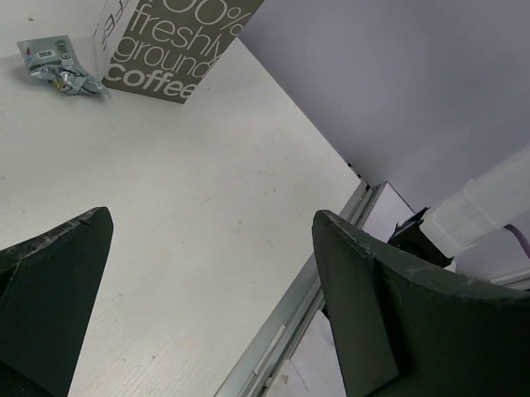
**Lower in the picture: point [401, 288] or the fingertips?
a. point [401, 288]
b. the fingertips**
a

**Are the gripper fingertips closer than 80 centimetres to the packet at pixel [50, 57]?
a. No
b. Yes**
b

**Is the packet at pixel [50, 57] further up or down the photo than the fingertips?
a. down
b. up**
b

